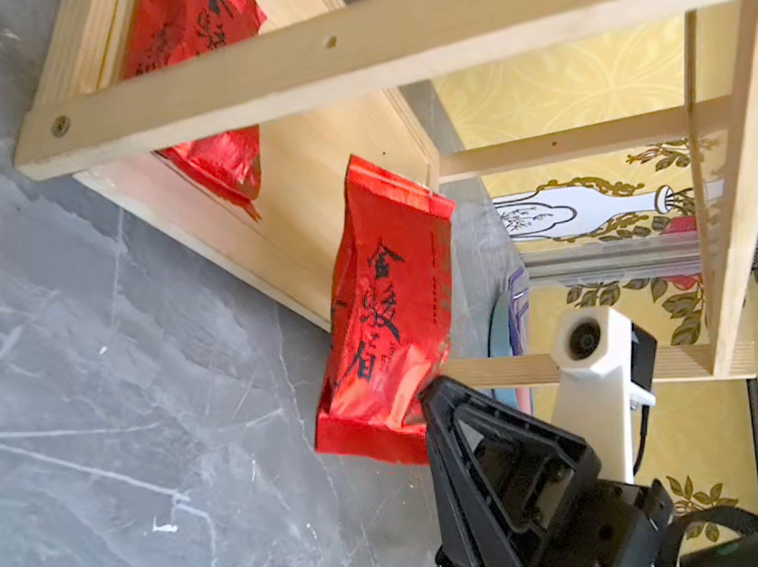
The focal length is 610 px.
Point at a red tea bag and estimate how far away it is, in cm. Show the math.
Pixel: (391, 260)
Endpoints: (332, 304), (450, 318)
Apparent size = sqrt((450 - 332)**2 + (318 - 304)**2) = 119 px
Real size ~ 5.0 cm
Depth = focal length * real size / apparent size = 610 * 5.0 / 119 = 25.6 cm
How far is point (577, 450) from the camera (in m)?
0.261
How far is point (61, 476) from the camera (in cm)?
20.0
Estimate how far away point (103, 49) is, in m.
0.203
